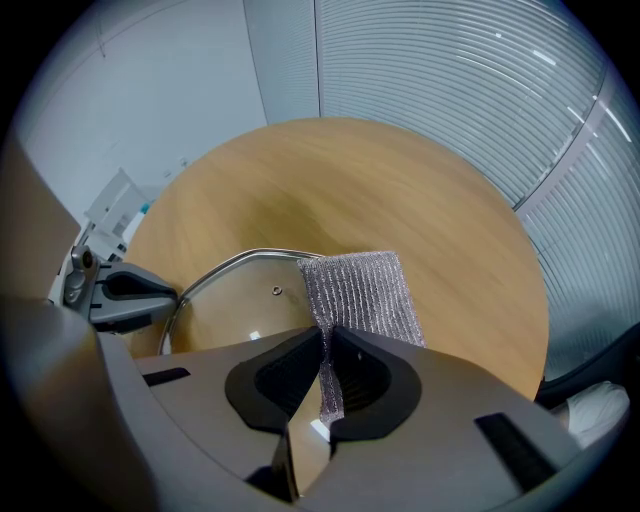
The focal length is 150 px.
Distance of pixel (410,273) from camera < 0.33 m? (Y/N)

Y.

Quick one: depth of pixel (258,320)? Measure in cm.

14.4

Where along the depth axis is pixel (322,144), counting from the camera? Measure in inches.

12.8

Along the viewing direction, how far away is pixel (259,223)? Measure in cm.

20.8

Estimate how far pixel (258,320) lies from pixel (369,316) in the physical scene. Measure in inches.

4.4

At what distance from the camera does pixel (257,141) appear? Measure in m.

0.364

